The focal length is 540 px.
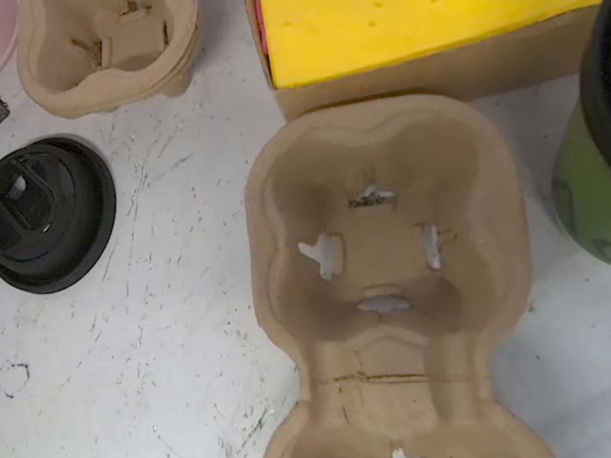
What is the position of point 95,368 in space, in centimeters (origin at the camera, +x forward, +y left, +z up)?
(27.9, 11.6, -7.2)

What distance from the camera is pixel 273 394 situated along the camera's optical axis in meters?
0.262

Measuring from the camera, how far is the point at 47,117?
1.064ft

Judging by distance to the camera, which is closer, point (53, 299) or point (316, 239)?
point (316, 239)

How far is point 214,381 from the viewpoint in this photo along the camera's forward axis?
0.267 metres

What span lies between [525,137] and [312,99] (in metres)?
0.099

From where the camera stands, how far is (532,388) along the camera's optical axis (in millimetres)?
248

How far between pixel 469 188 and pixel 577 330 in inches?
2.89

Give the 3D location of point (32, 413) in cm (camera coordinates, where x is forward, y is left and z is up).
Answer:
(27.8, 15.3, -9.7)

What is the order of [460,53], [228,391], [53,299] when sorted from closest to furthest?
1. [460,53]
2. [228,391]
3. [53,299]

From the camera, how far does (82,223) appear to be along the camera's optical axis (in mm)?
283

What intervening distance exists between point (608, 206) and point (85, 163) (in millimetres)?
245

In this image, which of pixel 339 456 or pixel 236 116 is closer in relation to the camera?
pixel 339 456

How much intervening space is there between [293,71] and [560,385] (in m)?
0.164

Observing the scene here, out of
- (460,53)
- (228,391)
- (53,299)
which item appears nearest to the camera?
(460,53)

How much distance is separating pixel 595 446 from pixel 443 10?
0.574 feet

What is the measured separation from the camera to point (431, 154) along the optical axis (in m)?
0.249

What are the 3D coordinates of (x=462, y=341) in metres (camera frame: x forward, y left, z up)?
(0.222, -0.056, -0.040)

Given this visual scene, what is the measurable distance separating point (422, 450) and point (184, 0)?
0.217 metres

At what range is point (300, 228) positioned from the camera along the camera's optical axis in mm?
252

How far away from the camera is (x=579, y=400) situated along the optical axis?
0.244m

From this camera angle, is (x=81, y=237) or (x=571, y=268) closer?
(x=571, y=268)

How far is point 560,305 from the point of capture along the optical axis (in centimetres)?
25.4
